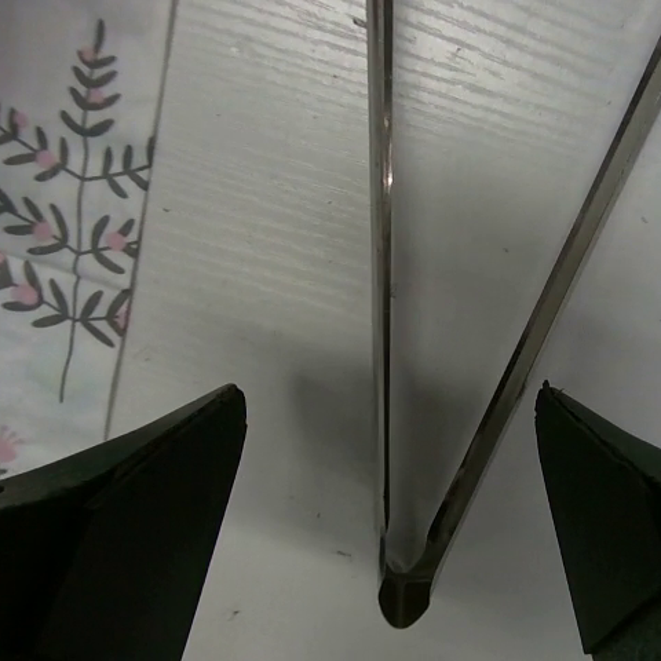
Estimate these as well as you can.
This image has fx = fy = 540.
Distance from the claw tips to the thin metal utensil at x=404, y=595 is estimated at 2.9 inches.
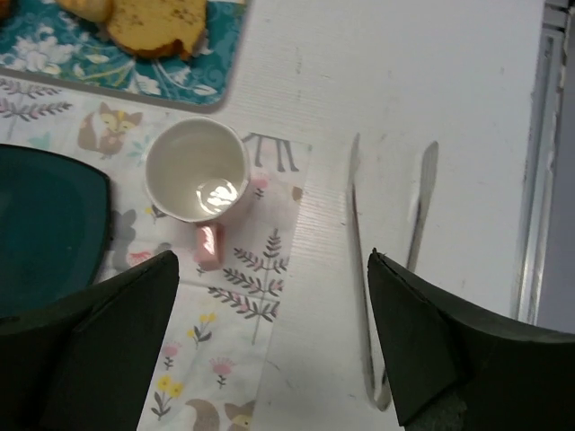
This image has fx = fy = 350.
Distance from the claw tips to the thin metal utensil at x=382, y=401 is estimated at 11.0 inches.
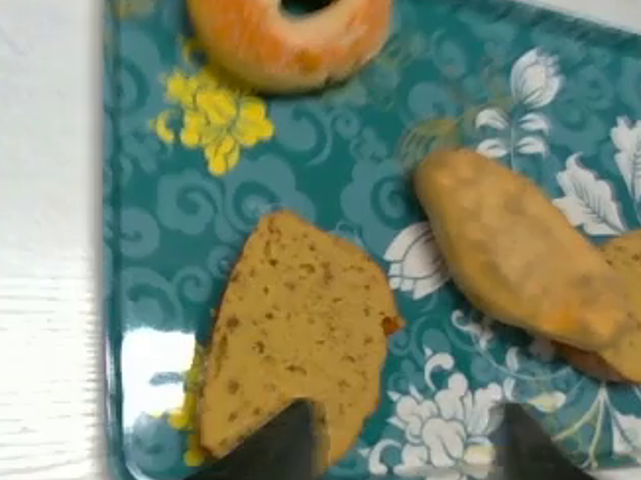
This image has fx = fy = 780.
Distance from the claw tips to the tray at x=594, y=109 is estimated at 14.6 inches.
